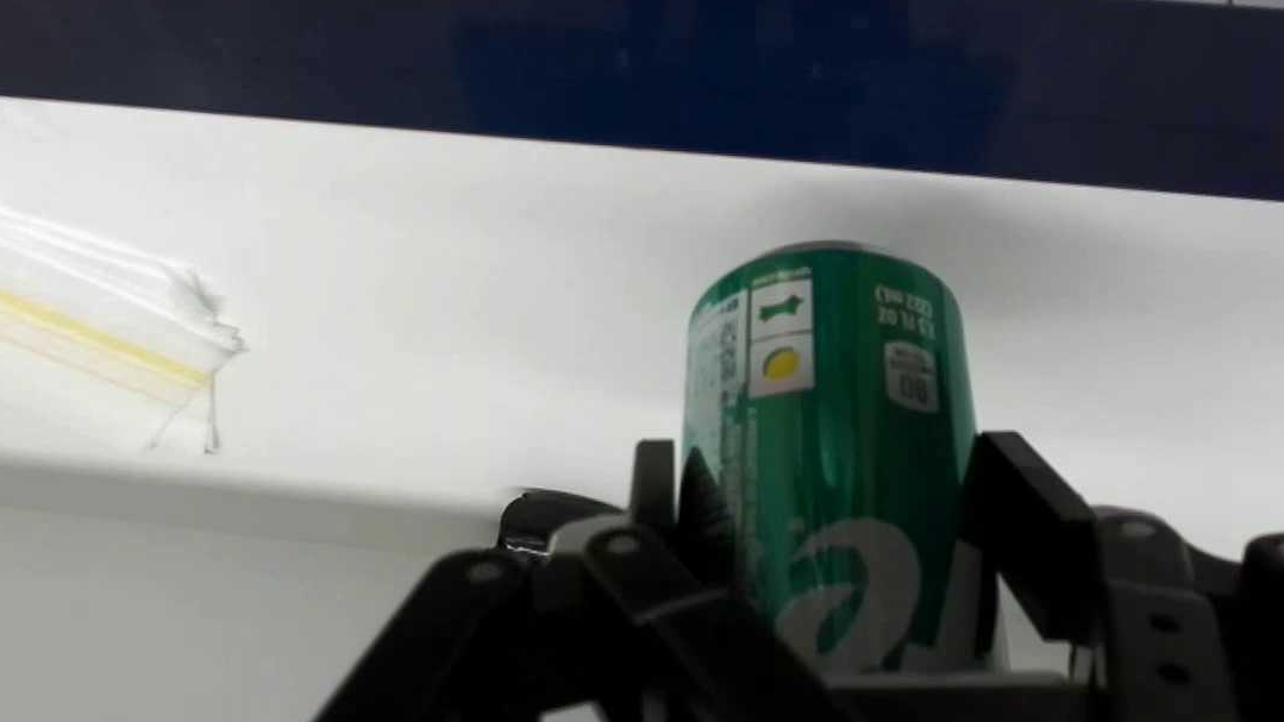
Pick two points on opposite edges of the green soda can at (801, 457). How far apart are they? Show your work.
Actual size ≈ 4.5 cm
Edges: (702, 457), (968, 457)
Apparent size = 968 − 702 = 266 px
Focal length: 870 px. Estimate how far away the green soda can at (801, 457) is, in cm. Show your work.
Distance from the camera = focal length × actual size / apparent size = 870 × 4.5 / 266 = 14.7 cm
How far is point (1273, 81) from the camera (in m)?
0.22
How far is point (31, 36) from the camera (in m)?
0.23
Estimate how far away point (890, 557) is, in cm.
13.4
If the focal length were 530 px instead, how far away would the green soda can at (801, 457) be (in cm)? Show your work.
Distance from the camera = focal length × actual size / apparent size = 530 × 4.5 / 266 = 9.0 cm
